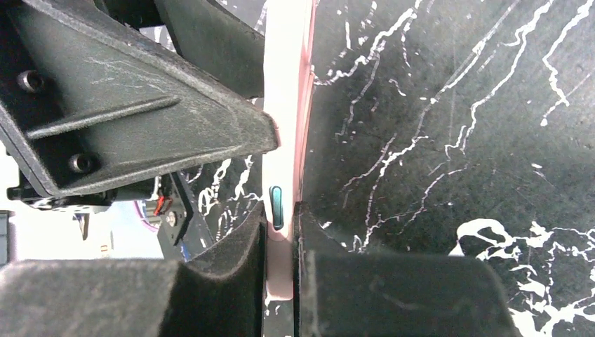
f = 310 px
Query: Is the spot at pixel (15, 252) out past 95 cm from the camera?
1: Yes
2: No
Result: 1
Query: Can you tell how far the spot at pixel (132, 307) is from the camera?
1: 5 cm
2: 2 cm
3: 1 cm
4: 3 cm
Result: 4
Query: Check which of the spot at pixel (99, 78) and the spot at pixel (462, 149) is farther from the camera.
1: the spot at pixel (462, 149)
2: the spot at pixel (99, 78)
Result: 1
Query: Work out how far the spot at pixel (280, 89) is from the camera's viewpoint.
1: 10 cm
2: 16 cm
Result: 1
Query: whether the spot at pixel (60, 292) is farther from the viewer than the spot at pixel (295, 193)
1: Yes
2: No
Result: 2
